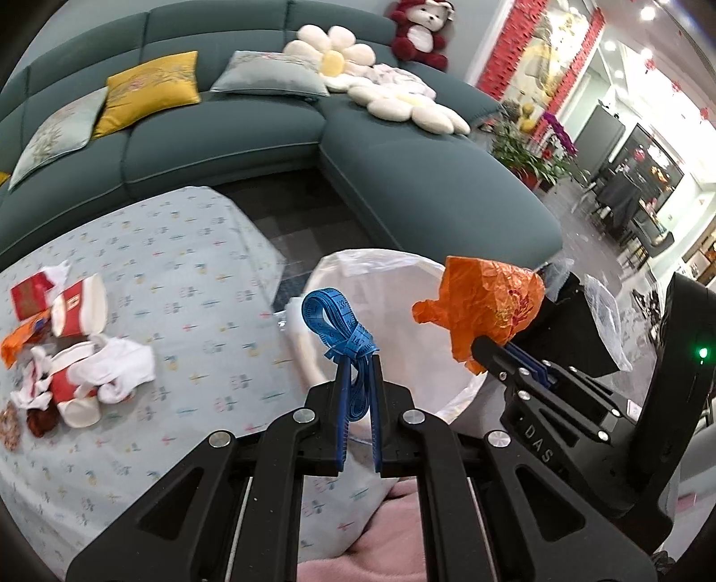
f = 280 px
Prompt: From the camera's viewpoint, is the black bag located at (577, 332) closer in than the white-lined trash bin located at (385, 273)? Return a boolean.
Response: False

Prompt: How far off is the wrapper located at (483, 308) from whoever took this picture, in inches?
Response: Depth: 6.3 in.

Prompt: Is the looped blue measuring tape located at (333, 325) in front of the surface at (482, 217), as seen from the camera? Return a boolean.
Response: True

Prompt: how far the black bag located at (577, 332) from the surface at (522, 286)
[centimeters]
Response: Close to 80.7 cm.

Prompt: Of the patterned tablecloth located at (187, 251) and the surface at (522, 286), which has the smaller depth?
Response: Should be the surface at (522, 286).

